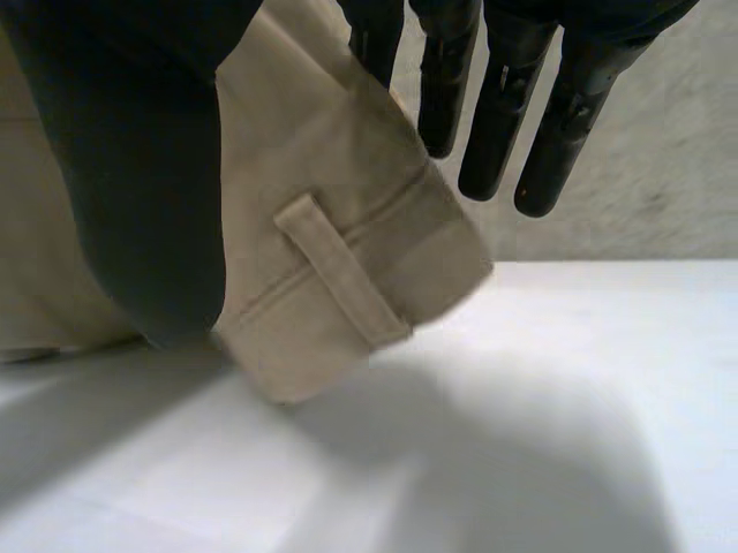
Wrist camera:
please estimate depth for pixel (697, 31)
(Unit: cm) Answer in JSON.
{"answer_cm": 49.7}

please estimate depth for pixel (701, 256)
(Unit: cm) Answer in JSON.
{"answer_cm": 53.7}

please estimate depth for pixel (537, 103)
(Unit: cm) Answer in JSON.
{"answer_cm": 57.3}

